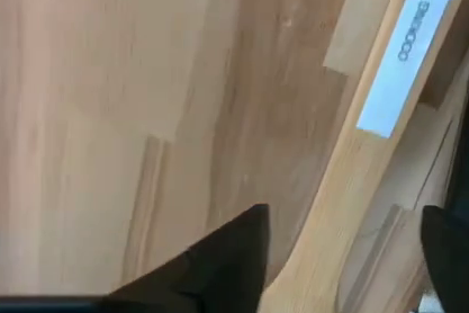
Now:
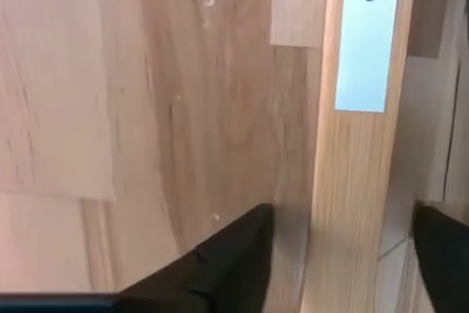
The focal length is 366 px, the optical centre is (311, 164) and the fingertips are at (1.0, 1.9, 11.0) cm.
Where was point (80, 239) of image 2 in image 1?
[139, 168]
